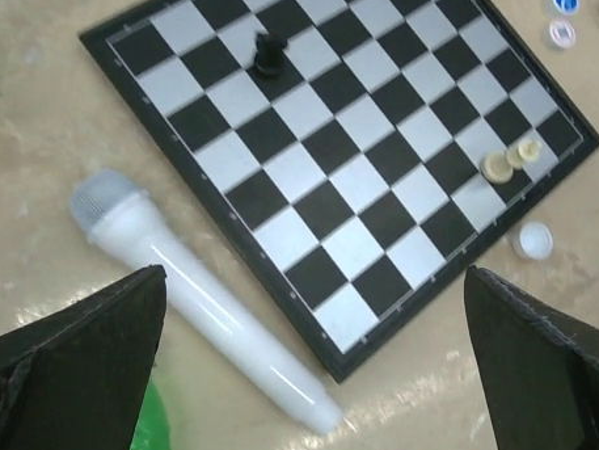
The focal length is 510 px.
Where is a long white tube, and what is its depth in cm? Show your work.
Pixel: (115, 213)
Endpoints: (81, 185), (341, 412)
Apparent size = sqrt((341 - 81)^2 + (412 - 185)^2) = 345 px
True size: about 22.9 cm
Depth = focal length * true size / apparent size = 510 * 22.9 / 345 = 33.9 cm
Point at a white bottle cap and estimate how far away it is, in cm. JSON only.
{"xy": [561, 32], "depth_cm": 49.1}
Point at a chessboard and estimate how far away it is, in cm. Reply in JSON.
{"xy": [334, 167], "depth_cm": 39.2}
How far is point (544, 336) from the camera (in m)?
0.09
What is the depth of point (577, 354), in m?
0.08
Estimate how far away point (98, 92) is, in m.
0.39
